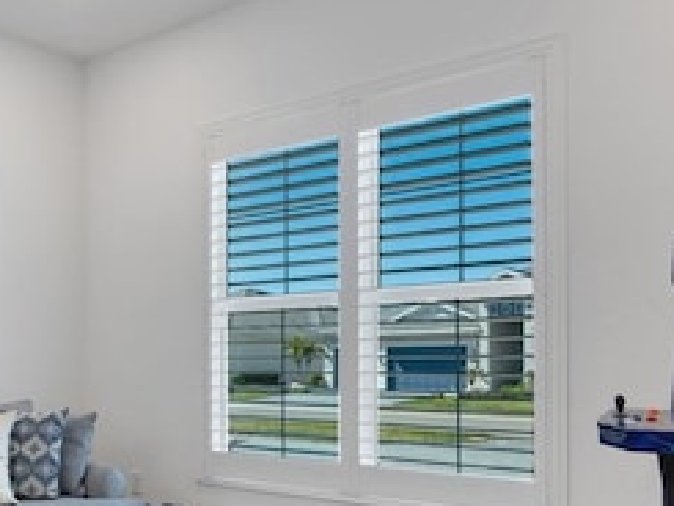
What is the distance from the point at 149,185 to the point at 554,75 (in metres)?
2.12

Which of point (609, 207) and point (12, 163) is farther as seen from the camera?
point (12, 163)

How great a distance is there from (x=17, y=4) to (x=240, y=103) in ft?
3.90

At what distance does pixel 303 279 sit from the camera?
383 cm

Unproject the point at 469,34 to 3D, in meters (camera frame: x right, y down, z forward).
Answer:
(0.49, -0.84, 3.50)

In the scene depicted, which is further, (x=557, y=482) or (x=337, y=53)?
(x=337, y=53)

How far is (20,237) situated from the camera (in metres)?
4.25

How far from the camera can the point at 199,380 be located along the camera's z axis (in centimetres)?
409

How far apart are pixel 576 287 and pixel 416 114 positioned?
38.3 inches

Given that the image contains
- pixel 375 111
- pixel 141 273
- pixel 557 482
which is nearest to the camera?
pixel 557 482

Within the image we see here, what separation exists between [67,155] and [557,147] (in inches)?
106

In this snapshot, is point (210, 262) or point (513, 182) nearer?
point (513, 182)

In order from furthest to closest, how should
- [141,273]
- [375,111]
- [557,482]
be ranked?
[141,273] → [375,111] → [557,482]

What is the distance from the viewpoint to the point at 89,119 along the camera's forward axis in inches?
185

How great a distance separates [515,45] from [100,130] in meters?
2.38

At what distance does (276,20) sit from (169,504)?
248cm

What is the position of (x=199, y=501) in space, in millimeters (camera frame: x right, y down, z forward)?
(-712, 1282, 4028)

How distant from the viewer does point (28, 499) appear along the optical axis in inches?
132

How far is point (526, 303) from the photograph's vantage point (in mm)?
3266

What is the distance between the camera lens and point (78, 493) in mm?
3537

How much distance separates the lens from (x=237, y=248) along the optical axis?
4069mm

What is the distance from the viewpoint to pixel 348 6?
3.82 meters

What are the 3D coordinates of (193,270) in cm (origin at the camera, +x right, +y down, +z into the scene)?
(-75, 10, 417)
